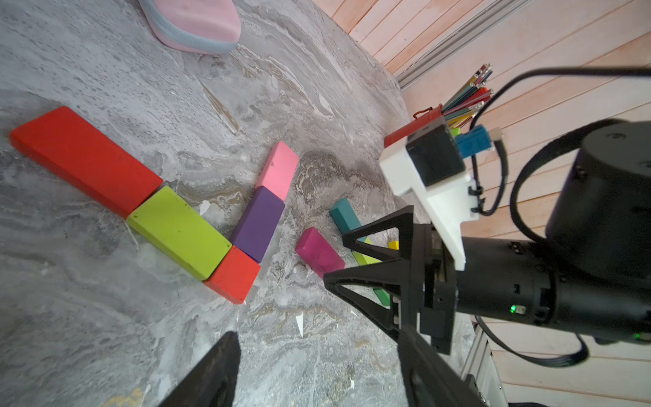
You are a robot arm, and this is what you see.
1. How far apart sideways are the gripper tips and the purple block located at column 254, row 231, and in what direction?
left: 5.5 centimeters
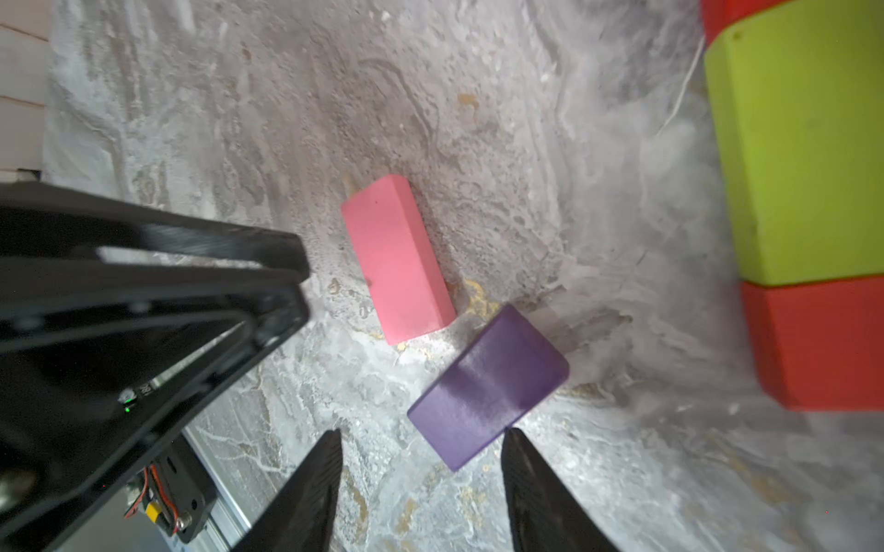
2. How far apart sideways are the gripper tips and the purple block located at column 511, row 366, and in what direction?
right: 2.9 centimeters
